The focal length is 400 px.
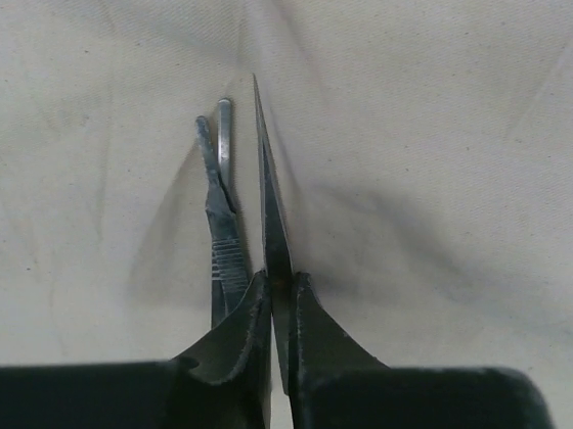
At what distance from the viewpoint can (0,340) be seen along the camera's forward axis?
0.186m

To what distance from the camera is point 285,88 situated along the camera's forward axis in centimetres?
11.9

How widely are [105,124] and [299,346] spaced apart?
0.322 feet

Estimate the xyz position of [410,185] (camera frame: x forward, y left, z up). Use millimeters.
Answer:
(126, -40, 9)

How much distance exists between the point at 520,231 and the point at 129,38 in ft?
0.449

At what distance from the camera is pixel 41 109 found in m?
0.134

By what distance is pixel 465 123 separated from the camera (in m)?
0.115

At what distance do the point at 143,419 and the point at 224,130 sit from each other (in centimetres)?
10.4

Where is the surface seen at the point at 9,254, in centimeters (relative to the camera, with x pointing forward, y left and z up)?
(16.3, 11.0, -1.6)

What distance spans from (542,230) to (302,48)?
0.316 feet

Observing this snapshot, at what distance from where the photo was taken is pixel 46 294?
0.170 metres

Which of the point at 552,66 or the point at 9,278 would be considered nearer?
the point at 552,66

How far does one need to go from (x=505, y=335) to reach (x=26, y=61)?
0.190 metres

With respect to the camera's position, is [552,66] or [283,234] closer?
[552,66]

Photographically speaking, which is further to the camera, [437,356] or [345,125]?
[437,356]

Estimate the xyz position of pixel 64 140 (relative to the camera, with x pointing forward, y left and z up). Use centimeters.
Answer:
(13.8, 7.5, 2.5)

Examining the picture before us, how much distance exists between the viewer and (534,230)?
0.412 feet

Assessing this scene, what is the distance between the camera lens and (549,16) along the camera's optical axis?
0.330ft

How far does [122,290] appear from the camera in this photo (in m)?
0.162

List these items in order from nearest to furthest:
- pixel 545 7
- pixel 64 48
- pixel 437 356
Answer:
1. pixel 545 7
2. pixel 64 48
3. pixel 437 356

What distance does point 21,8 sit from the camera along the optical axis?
0.398 ft

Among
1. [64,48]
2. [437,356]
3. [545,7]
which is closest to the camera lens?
[545,7]

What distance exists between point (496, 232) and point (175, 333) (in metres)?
0.130
